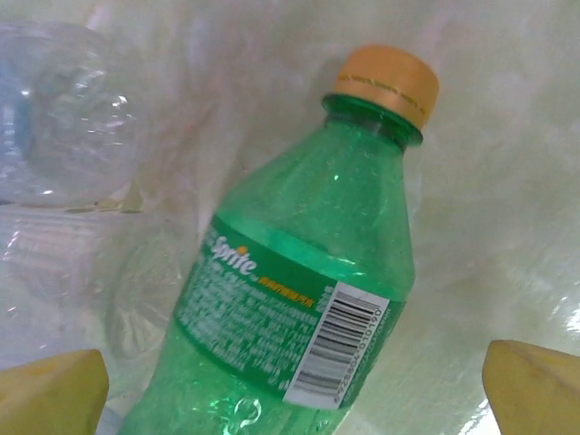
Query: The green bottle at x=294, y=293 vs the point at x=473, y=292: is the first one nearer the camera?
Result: yes
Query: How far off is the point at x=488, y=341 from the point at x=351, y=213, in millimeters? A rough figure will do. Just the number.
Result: 75
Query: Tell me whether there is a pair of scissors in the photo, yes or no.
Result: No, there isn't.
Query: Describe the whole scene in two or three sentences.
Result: A green plastic Sprite bottle with an orange cap lies on its side on a pale, shiny, marbled surface. Clear, colourless plastic items that look like bottles are on the left. Two yellowish gripper fingertips show at the lower left and right edges.
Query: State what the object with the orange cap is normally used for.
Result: Holding a drink.
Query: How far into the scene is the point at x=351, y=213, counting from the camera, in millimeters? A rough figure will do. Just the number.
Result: 97
